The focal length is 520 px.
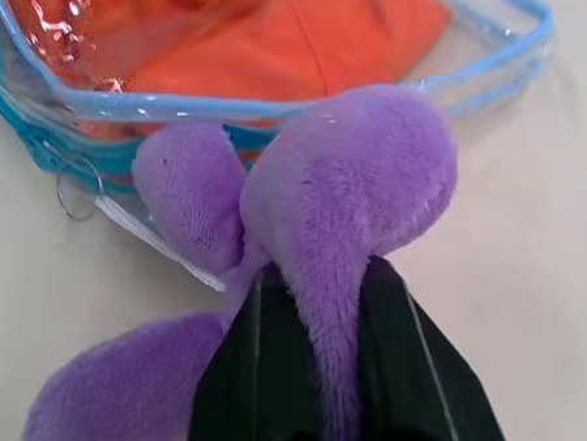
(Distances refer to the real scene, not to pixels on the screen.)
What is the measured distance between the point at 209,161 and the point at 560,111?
0.16 metres

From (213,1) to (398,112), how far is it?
16.0cm

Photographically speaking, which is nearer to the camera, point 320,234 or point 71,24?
point 320,234

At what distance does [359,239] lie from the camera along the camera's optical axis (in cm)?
7.5

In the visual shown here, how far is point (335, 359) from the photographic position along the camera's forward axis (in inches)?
2.52

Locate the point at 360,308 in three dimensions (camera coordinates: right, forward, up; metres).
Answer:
(0.009, 0.068, -0.012)

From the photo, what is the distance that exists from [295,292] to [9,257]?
0.13 m

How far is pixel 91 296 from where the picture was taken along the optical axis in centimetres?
15.7

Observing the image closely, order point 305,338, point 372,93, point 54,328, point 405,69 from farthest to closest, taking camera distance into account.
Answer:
point 405,69 > point 54,328 > point 372,93 > point 305,338

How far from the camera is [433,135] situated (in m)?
0.09

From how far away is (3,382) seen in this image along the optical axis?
142mm

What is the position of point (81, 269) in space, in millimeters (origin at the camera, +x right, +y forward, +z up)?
(-67, 162, -15)

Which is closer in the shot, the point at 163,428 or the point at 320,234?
the point at 320,234

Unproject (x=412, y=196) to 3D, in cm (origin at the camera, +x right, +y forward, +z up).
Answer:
(2.0, 8.5, 0.4)

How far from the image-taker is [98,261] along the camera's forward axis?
163mm

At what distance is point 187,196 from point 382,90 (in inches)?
1.74

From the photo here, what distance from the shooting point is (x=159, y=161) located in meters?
0.11

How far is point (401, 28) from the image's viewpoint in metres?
0.21

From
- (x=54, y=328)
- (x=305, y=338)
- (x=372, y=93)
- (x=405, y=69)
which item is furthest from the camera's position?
(x=405, y=69)

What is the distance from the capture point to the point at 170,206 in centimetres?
10.7

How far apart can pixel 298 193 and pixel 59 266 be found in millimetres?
116

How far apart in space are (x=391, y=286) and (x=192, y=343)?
0.155ft

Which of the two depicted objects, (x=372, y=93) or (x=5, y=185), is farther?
(x=5, y=185)
